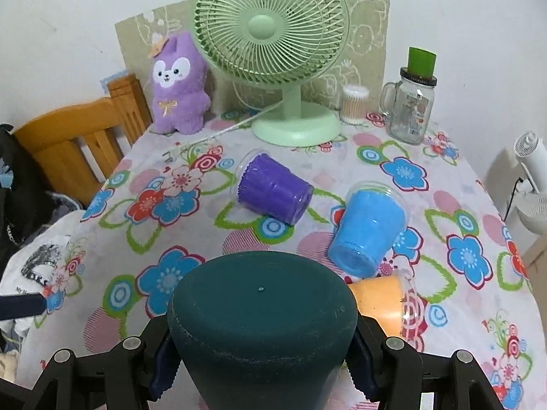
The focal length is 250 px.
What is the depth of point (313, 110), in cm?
47.1
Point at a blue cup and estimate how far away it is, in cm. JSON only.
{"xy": [376, 215], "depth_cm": 23.2}
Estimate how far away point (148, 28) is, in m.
0.392
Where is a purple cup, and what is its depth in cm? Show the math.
Pixel: (266, 187)
Edges: (255, 211), (286, 167)
Span in the image = √((286 − 255)² + (211 − 167)²) = 54 px
Real span ≈ 6.5 cm
Distance = focal length × real span ÷ span in the image = 250 × 6.5 ÷ 54 = 30.1 cm
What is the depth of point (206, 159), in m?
0.423
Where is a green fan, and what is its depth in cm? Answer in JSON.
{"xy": [269, 15], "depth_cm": 22.7}
